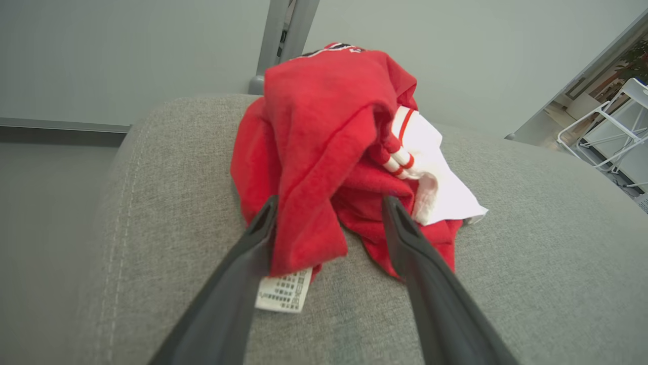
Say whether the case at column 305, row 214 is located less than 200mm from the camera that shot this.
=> I don't see the case anywhere in the frame.
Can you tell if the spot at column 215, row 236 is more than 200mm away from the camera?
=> No.
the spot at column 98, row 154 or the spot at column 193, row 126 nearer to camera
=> The spot at column 193, row 126.
